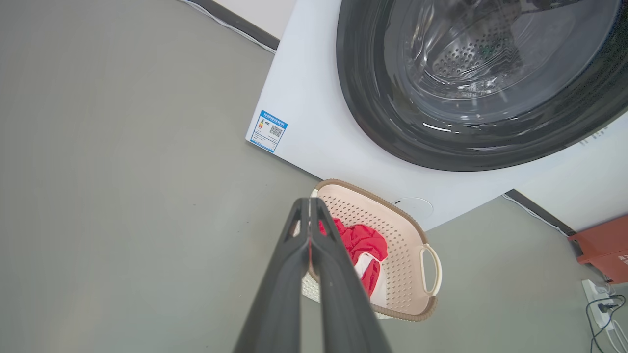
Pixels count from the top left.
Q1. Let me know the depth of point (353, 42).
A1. around 39.4 cm

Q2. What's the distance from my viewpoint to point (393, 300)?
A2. around 52.5 cm

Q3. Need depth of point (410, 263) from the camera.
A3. around 54.2 cm

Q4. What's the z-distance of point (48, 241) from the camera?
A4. around 37.8 cm

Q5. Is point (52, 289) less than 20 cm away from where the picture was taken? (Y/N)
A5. N

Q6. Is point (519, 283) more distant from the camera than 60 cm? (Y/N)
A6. Y

